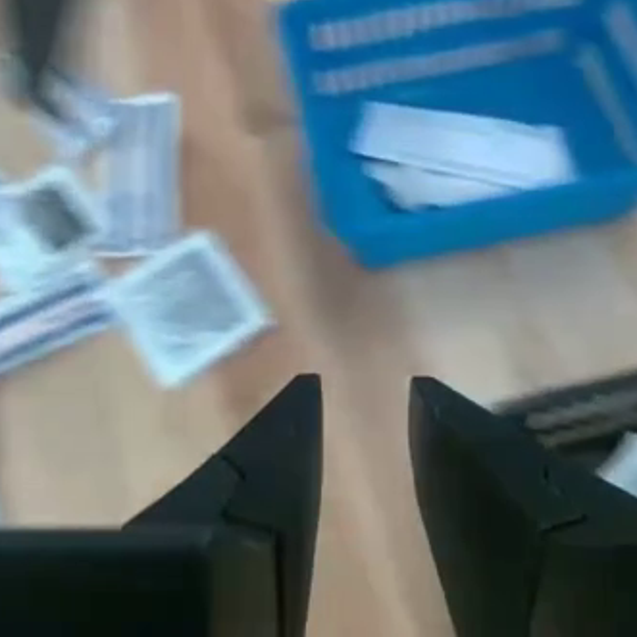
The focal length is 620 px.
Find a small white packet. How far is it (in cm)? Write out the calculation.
Position in the image: (187, 306)
Endpoints: (133, 340), (242, 274)
Apparent size = √((242 − 133)² + (340 − 274)²) = 127 px
Actual size ≈ 5.4 cm
Depth = focal length × actual size ÷ apparent size = 620 × 5.4 ÷ 127 = 26.4 cm
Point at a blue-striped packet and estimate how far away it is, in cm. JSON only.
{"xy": [47, 318], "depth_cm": 27.0}
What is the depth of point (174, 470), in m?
0.240
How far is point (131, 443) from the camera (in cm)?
24.6
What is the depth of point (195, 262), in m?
0.277
